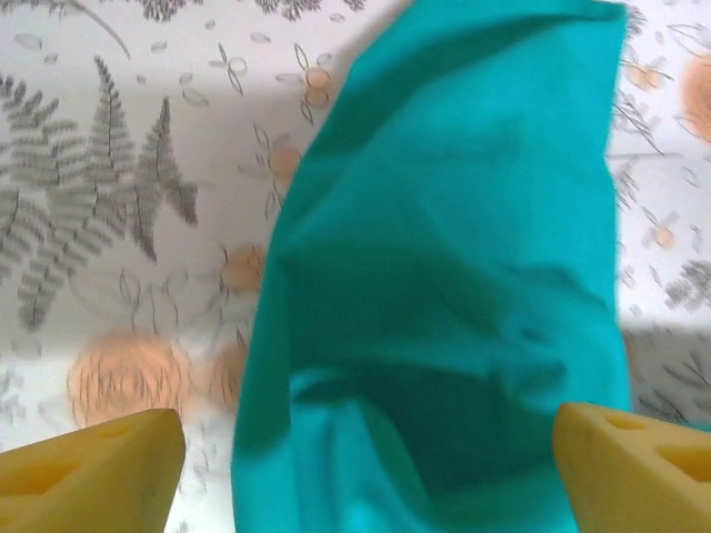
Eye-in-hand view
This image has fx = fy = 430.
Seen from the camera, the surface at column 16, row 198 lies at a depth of 15.0 centimeters.
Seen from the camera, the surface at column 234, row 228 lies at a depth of 16.2 centimeters.
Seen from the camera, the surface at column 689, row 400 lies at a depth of 19.1 centimeters.
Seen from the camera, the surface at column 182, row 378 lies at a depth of 15.4 centimeters.
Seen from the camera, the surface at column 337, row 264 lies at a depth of 14.0 centimeters.
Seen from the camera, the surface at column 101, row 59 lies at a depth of 15.9 centimeters.
